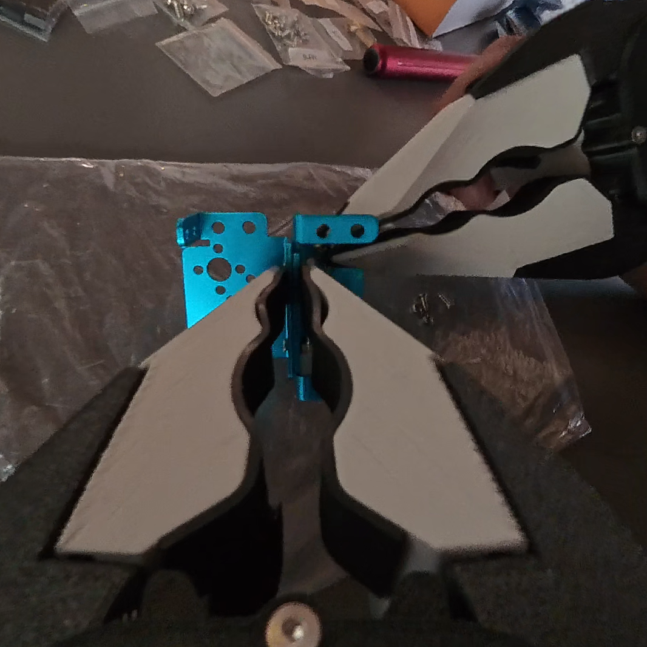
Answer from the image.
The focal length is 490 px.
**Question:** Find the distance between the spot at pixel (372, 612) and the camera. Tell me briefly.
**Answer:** It's roughly 0.167 m from the lens.

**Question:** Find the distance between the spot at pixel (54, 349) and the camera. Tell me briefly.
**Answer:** It's roughly 0.152 m from the lens.

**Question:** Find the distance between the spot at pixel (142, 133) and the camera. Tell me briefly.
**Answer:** It's roughly 0.207 m from the lens.

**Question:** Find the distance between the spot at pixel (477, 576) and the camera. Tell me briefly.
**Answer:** It's roughly 0.062 m from the lens.

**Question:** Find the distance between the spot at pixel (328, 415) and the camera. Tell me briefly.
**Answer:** It's roughly 0.192 m from the lens.

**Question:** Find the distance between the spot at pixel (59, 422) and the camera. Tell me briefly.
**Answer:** It's roughly 0.144 m from the lens.

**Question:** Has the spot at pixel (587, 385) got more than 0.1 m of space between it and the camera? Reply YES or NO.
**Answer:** YES.

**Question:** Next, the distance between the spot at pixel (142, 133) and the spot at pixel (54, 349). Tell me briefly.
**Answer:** Somewhere around 0.107 m.

